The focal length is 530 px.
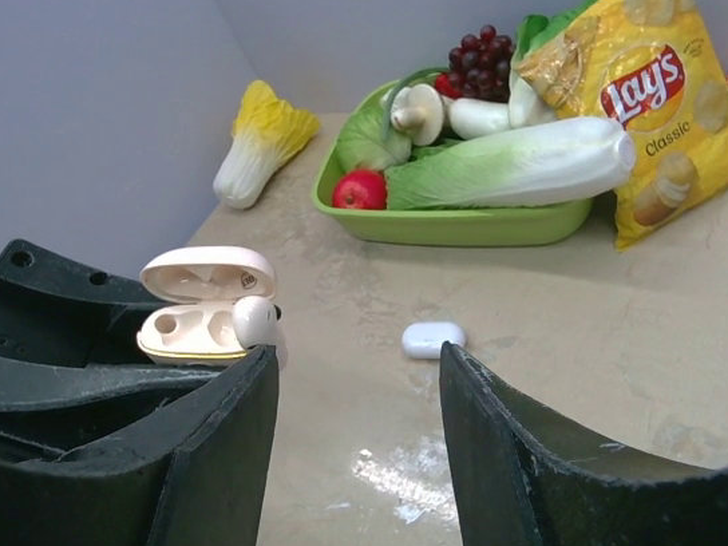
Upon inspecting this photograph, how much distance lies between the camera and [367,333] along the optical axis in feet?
1.976

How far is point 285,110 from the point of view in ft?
2.820

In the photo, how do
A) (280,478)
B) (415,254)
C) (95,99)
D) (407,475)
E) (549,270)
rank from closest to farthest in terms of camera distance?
(407,475) < (280,478) < (549,270) < (415,254) < (95,99)

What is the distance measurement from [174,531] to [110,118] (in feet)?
2.722

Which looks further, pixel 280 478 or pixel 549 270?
pixel 549 270

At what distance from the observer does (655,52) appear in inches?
19.59

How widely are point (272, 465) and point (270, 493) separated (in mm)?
30

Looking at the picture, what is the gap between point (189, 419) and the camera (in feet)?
0.290

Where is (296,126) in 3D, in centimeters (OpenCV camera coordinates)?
(-11.1, -24.0, 87.2)

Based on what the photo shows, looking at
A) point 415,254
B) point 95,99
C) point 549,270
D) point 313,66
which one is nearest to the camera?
point 549,270

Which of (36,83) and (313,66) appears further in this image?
(313,66)

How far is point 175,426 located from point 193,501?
0.014 metres

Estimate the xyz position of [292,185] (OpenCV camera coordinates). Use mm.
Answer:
(-115, -141, 856)

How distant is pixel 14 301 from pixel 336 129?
0.748 m

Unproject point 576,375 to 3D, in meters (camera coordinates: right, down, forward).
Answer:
(0.194, 0.094, 0.478)

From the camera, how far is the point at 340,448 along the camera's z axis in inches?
20.52

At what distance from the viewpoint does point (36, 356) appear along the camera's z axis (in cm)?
21.3

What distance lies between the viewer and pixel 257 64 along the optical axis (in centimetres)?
95.8

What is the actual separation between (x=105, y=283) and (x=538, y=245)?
47.5 cm

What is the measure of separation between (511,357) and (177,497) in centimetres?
48.0

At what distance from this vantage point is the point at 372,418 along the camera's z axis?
0.530 meters

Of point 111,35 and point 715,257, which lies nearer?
point 715,257

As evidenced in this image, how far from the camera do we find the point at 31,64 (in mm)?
684
